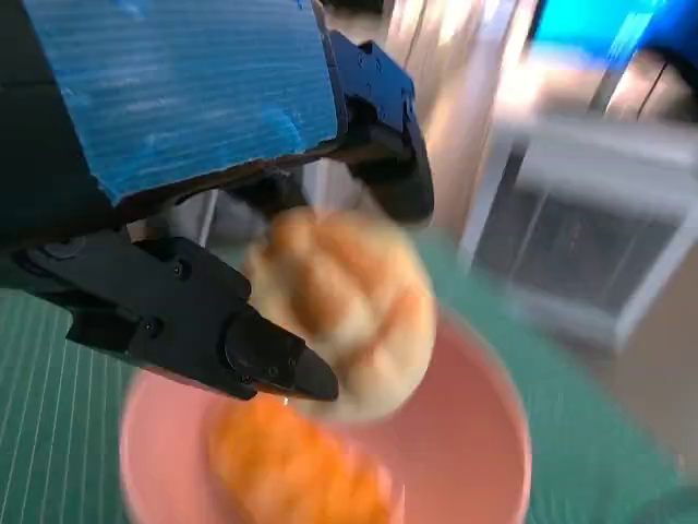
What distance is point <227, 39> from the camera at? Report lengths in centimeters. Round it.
Approx. 6 cm
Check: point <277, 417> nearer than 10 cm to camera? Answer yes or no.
No
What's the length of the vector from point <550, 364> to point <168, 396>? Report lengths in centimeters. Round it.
Approx. 32 cm
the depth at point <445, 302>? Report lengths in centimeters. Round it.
Approx. 43 cm
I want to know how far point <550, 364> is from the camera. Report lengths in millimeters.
Approx. 382 mm
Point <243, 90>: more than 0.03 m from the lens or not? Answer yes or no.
Yes
